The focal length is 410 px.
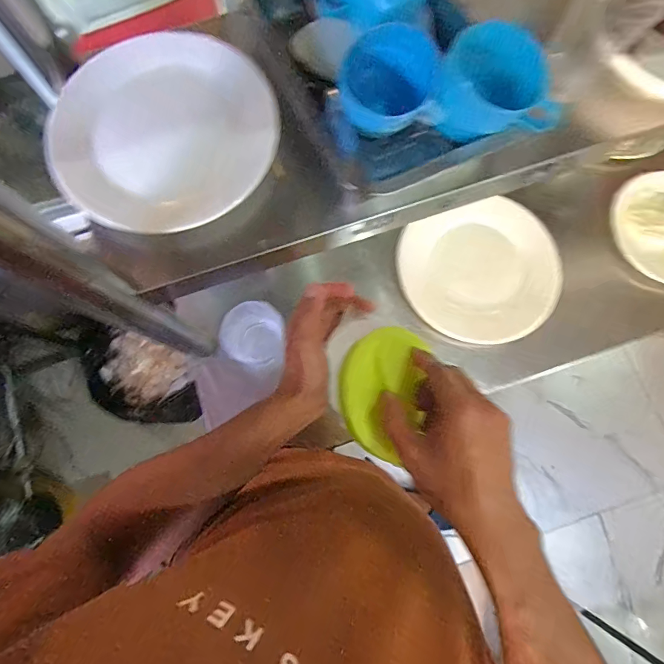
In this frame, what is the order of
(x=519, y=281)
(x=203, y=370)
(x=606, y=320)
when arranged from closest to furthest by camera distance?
(x=519, y=281) < (x=606, y=320) < (x=203, y=370)

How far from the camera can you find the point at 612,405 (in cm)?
151.7

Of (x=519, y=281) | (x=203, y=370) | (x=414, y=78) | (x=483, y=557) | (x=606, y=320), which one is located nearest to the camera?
(x=483, y=557)

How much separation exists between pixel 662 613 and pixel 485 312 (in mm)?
1414

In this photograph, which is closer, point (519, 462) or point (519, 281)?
point (519, 281)

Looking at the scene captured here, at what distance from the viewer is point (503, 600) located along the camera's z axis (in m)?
0.30

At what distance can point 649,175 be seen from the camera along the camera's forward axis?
2.335 ft

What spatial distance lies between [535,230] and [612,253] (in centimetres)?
15.3

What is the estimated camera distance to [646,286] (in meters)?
0.72

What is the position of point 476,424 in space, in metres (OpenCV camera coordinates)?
(0.107, 0.068, 0.323)

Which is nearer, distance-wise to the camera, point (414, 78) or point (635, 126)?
point (414, 78)

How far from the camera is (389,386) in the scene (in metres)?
0.39

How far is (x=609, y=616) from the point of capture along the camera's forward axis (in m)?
1.47

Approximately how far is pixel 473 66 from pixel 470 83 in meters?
0.01

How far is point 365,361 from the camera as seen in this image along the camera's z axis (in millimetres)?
393

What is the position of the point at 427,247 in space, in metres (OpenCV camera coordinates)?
(0.155, -0.143, 0.684)

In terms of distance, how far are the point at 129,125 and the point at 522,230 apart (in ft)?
1.96

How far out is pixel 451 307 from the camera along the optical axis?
0.69 metres

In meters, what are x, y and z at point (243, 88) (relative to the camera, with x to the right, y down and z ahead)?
(-0.083, -0.226, 0.354)

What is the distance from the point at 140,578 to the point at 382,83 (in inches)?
18.59

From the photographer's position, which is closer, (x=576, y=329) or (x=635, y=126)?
(x=635, y=126)

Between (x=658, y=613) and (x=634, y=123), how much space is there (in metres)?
1.67

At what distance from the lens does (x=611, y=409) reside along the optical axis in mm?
1525
